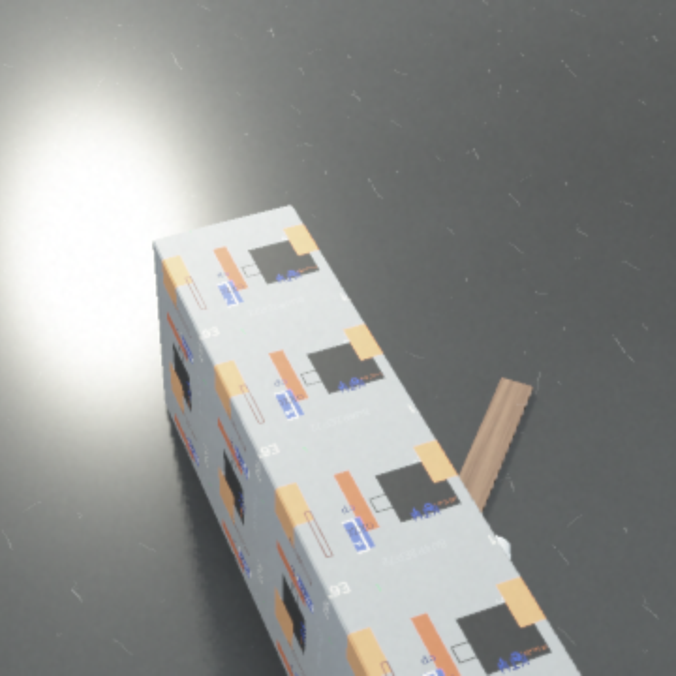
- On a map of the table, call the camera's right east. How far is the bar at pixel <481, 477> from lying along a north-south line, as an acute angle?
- roughly 20°
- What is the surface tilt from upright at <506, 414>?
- roughly 90°
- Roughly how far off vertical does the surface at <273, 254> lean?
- roughly 90°
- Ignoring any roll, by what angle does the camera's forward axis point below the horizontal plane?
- roughly 45°
